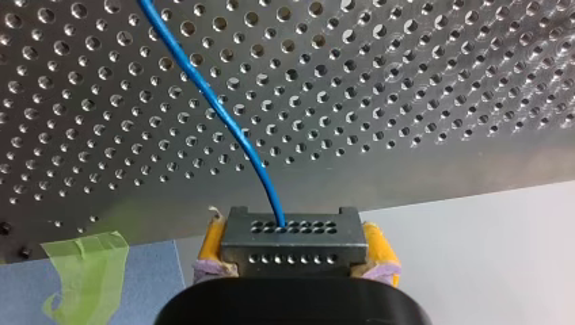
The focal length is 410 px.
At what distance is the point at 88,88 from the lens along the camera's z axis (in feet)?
0.897

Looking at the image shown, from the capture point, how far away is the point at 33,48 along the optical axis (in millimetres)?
254

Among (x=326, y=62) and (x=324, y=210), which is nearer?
(x=326, y=62)

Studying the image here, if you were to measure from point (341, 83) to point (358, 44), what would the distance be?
0.029m

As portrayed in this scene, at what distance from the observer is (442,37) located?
0.273m

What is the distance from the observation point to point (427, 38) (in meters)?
0.273

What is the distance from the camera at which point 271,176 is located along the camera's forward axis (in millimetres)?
324

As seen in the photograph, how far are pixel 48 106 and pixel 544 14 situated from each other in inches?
13.27

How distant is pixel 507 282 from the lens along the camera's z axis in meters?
0.550

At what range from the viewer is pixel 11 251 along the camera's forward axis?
34.9 cm

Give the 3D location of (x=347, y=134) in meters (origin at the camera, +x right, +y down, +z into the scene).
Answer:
(0.045, -0.030, 0.311)

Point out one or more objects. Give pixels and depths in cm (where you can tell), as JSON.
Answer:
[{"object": "blue cable", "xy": [224, 111]}, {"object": "dark grey connector", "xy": [289, 234], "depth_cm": 10.6}]

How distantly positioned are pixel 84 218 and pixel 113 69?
0.140 m

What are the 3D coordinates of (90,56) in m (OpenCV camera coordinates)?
(-0.126, -0.075, 0.260)

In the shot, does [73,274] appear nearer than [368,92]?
No

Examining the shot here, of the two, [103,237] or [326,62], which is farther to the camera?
[103,237]

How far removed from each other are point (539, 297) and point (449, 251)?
0.201m

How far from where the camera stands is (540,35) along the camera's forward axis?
276 millimetres
